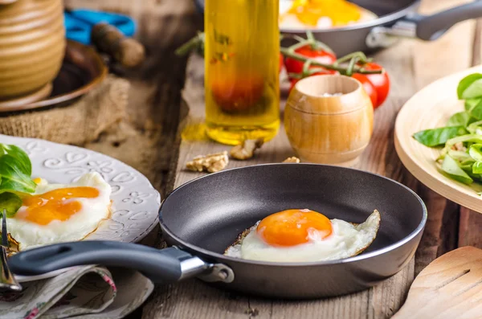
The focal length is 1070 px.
The camera is separated from the surface at (461, 225) by 77.6 cm.
Along the camera's viewing axis, the black frying pan at (237, 212) is 70.3 cm out.
The depth at the surface at (322, 149) is 76.9 cm.
